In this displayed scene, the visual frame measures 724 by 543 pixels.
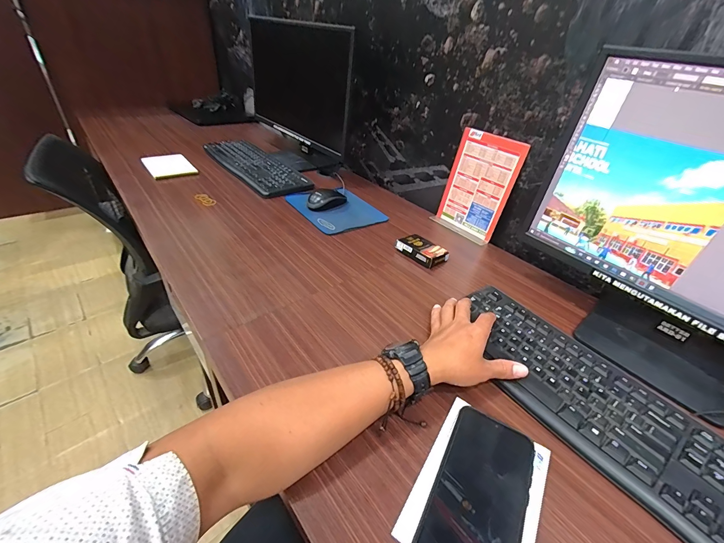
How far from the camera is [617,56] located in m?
0.416

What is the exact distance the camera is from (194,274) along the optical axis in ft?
1.738

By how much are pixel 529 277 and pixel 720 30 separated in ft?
1.350

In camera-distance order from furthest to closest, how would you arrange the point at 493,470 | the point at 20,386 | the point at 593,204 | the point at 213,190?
1. the point at 20,386
2. the point at 213,190
3. the point at 593,204
4. the point at 493,470

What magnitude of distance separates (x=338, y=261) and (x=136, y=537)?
45.4 centimetres

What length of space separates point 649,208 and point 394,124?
2.016ft

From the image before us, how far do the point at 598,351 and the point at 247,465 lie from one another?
1.612 ft

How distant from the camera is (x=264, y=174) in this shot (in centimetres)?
89.8

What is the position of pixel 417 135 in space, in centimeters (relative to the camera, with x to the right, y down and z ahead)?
(14.4, -34.9, 82.7)

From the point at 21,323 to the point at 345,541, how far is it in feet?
6.104

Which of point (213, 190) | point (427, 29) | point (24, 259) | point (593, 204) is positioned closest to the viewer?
point (593, 204)

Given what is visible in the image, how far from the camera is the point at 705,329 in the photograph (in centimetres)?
41.9

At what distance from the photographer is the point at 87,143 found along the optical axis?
4.396ft

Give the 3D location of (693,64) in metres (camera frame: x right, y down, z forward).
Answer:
(0.380, -0.237, 0.368)

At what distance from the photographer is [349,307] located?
51.0cm

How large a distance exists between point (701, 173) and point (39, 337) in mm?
2035

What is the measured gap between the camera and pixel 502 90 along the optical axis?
2.088ft

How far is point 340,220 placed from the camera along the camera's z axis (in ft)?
2.378

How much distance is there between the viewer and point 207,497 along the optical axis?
0.257 m

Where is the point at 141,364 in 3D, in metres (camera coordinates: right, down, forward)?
(-0.840, 0.356, 1.226)

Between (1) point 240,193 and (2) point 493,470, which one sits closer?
(2) point 493,470

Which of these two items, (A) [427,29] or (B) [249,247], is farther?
(A) [427,29]

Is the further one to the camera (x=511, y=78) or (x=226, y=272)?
(x=511, y=78)
